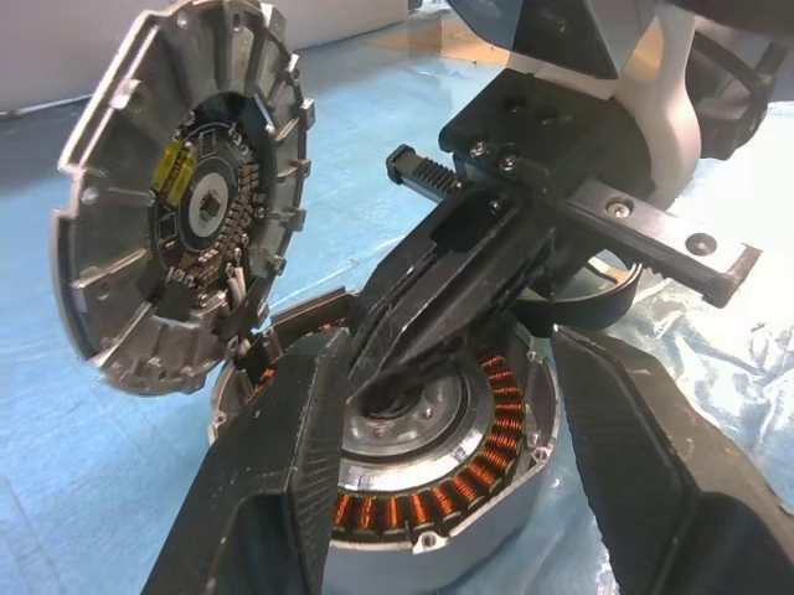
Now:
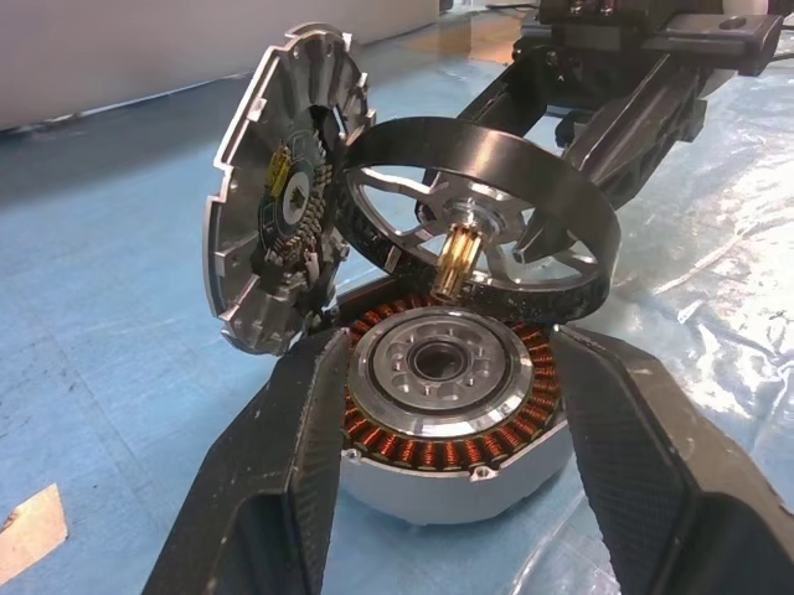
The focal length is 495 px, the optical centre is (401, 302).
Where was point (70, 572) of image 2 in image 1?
out of view
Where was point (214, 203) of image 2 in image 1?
[62, 220]
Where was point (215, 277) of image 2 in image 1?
[75, 312]
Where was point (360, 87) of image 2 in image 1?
[289, 72]
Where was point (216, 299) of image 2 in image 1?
[81, 339]
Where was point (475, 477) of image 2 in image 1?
[420, 548]
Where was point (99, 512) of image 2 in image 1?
out of view
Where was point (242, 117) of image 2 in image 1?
[101, 104]
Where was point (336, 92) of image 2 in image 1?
[256, 76]
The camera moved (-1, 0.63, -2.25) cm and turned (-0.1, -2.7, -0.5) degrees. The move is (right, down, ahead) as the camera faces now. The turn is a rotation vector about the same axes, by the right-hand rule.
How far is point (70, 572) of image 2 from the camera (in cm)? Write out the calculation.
Same point in image 1: out of view, so can't triangulate
Estimated depth ≈ 14.4 cm
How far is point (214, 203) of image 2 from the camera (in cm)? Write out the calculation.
Same point in image 1: (62, 220)
Lens distortion: small
Without the rotation = (62, 220) rotated by (0.1, 2.7, 0.5) degrees = (96, 219)
Shift in x = 96 − 214 = -118 px
Pixels from centre = 96 − 401 = -305 px
Depth = (focal length × move right − pixels from centre × move ahead) ÷ shift = (495 × (-1) − (-305) × (-2.25)) ÷ (-118) = (-495 − 686.25) ÷ (-118) = -1181.25 ÷ (-118) = 10.0 cm
